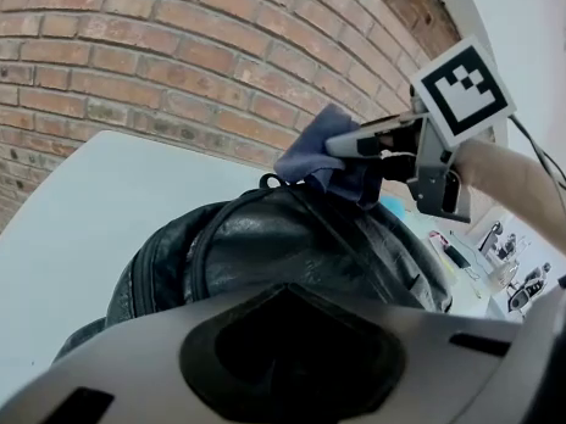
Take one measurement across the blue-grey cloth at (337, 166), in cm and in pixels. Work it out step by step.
Real size: about 13.1 cm
Endpoints: (300, 134), (377, 200)
Size in pixels = sqrt((377 - 300)^2 + (200 - 134)^2) = 101 px
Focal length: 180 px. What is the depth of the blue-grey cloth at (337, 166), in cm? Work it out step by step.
Distance from the camera = focal length * real size / size in pixels = 180 * 13.1 / 101 = 23.3 cm
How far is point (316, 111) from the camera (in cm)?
43.7
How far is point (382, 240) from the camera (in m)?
0.193
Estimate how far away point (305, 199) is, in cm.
19.9
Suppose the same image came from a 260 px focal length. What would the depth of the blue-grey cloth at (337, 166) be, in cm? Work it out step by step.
Distance from the camera = focal length * real size / size in pixels = 260 * 13.1 / 101 = 33.7 cm
